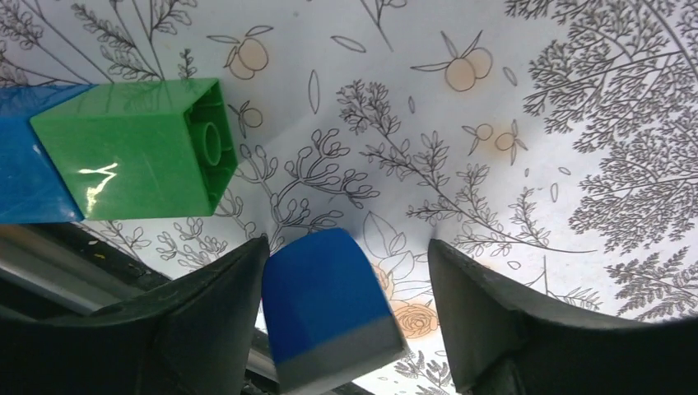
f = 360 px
the green block @ [137, 140] left/right of gripper: Left.
range to the blue eraser-like block @ [335, 336] from gripper tips: 1.8 inches.
range to the green block @ [137, 140]: 3.6 inches.
